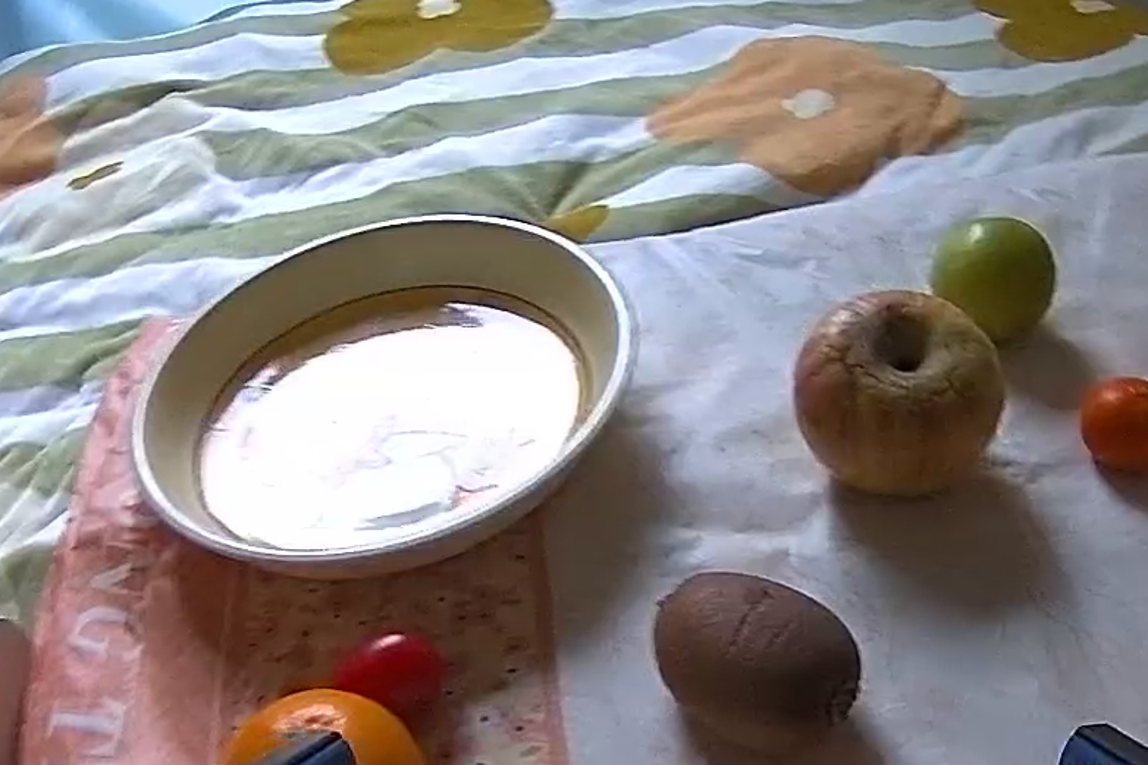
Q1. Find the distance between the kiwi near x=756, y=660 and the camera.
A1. 30cm

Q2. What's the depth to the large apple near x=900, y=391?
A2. 35cm

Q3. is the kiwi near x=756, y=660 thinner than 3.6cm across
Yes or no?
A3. no

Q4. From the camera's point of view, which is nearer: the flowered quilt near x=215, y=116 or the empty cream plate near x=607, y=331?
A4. the empty cream plate

